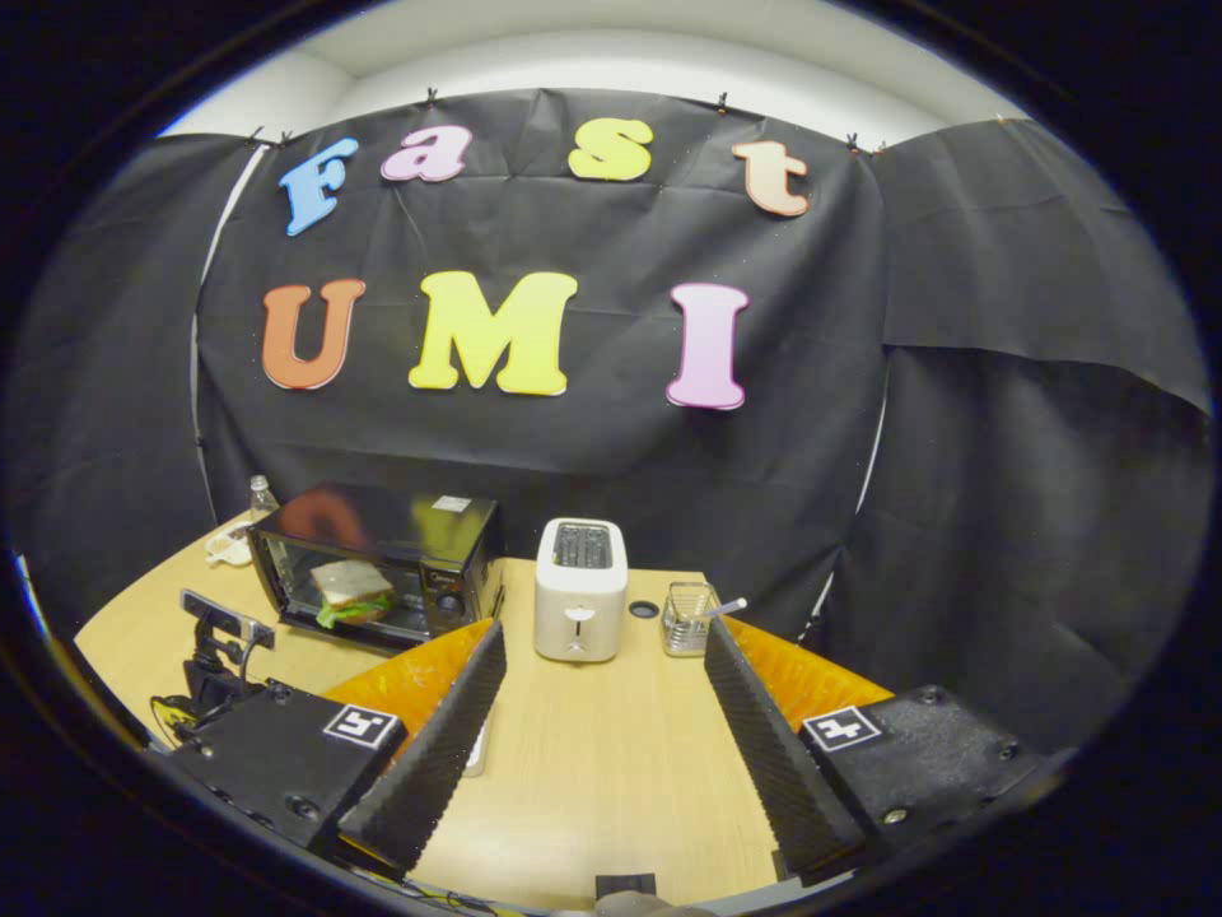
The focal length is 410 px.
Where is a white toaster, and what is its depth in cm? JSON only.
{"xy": [582, 571], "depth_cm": 53.2}
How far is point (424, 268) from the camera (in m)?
0.77
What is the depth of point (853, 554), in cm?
84.9
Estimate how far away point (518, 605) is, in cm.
66.0
